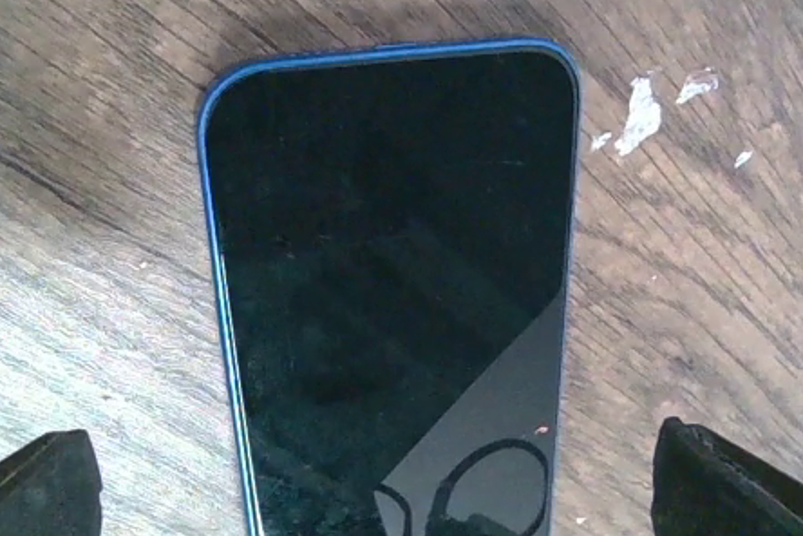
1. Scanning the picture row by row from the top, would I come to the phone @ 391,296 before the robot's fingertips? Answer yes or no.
yes
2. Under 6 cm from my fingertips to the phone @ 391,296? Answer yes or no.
yes
